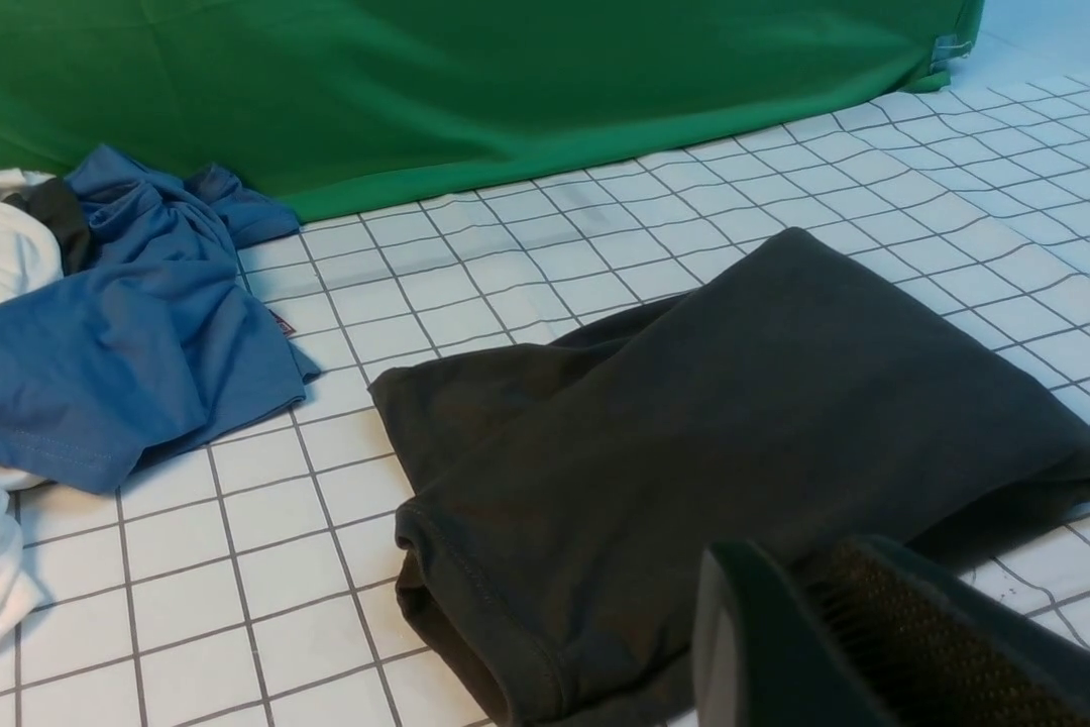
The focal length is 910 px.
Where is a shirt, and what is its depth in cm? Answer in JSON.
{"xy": [705, 405], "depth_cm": 43.3}
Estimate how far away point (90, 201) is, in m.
0.601
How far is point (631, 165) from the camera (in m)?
0.740
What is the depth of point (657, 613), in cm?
36.7
